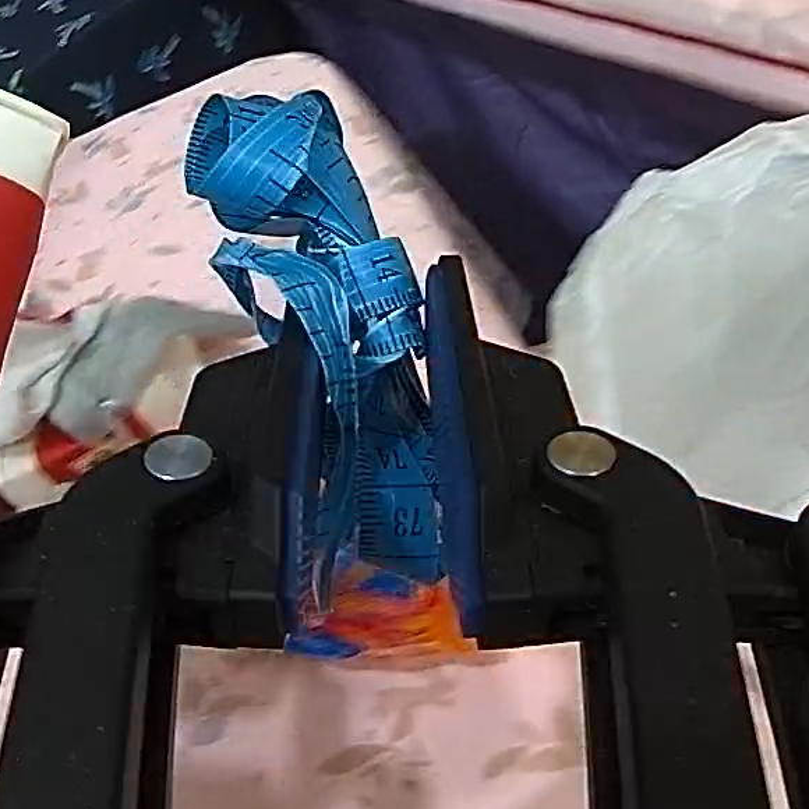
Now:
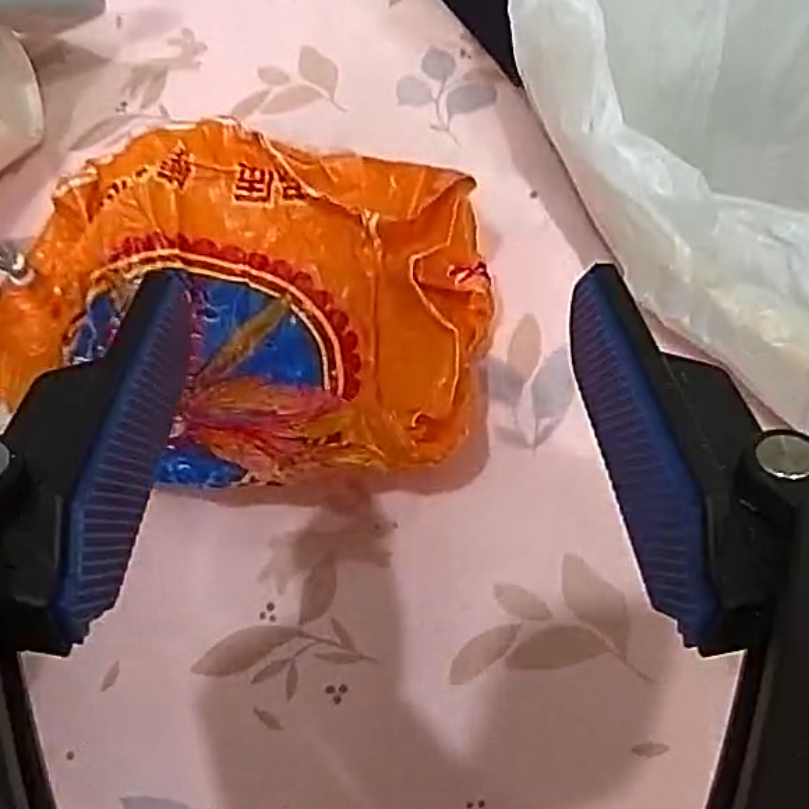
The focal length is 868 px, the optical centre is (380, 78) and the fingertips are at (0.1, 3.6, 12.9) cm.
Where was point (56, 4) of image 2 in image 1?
[229, 323]
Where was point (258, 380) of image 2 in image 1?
[372, 593]
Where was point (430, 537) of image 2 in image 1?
[479, 692]
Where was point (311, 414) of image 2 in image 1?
[407, 615]
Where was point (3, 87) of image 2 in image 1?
[185, 375]
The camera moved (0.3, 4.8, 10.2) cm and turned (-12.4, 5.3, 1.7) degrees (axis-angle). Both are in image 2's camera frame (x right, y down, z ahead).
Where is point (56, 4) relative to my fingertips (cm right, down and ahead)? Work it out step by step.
Same point in image 1: (229, 323)
Lens distortion: too large to triangulate
Depth: about 22.9 cm
Right of the camera: about -9.0 cm
Down from the camera: about -2.0 cm
Offset = (right, down, depth) - fingertips = (-9.0, -2.0, 22.9) - (0.1, 3.6, 12.9) = (-9.1, -5.6, 10.0) cm
Would closing now pinch that exact spot? no
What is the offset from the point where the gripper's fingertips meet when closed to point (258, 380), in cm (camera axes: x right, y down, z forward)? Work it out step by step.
Same point in image 1: (372, 593)
Lens distortion: too large to triangulate
Depth: about 17.8 cm
Right of the camera: about -2.6 cm
Down from the camera: about 6.5 cm
Offset = (right, down, depth) - fingertips = (-2.6, 6.5, 17.8) - (0.1, 3.6, 12.9) = (-2.7, 2.9, 4.9) cm
Would closing now pinch that exact spot? no
